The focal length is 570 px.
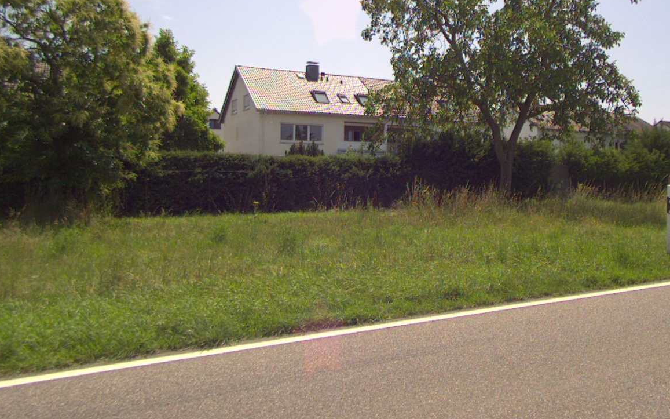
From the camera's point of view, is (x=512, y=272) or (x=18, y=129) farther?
(x=18, y=129)

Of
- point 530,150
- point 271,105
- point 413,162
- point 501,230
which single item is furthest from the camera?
point 271,105

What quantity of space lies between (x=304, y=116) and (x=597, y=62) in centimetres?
3114

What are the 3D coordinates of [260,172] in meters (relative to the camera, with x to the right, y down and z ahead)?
(-2.33, -1.12, 18.08)

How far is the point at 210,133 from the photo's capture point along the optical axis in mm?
23019

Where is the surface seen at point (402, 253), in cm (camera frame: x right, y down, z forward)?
(98, 60, 827)

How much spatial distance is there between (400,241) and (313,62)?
4646 centimetres

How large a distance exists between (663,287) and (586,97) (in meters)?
11.7

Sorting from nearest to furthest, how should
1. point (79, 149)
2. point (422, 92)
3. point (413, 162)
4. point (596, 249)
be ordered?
point (596, 249)
point (79, 149)
point (422, 92)
point (413, 162)

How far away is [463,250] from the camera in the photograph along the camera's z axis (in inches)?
339

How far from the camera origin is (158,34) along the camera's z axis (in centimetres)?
2222

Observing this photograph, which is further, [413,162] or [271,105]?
[271,105]

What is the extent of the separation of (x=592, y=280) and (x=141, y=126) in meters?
9.88

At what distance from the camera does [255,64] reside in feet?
170

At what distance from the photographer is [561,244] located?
9.12 metres

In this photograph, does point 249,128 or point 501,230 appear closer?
point 501,230

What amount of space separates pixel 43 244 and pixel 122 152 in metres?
6.00

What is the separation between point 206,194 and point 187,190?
2.11 feet

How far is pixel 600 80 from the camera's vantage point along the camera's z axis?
1904cm

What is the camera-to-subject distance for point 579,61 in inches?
674

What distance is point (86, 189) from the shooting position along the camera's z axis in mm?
13725

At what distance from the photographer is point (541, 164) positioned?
23467mm

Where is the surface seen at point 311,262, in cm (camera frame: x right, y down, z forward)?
(-30, 66, 762)
